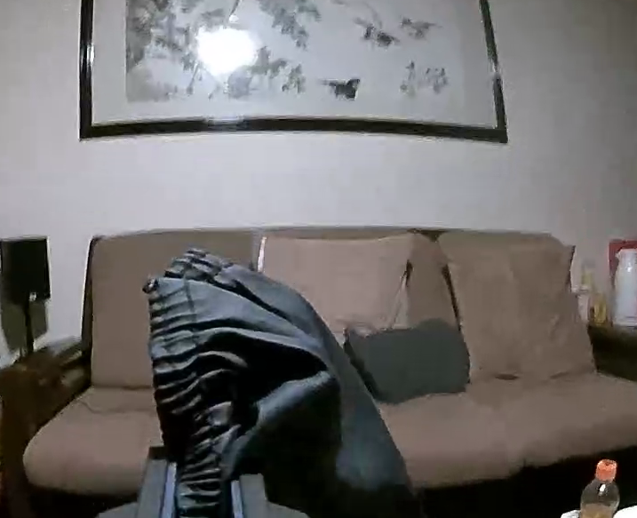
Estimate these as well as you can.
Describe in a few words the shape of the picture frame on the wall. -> A wide rectangle
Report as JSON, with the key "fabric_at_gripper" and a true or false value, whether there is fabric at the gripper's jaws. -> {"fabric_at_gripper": true}
How far into the scene is the surface at 5,394, counting from the camera in feet? Digits only. -> 3.7
Verify: the dark garment at pixel 280,407 has smaller depth from the camera than the surface at 17,124. Write 1 for yes and 0 for no. -> 1
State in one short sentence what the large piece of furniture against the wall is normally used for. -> It is used for sitting or lounging on.
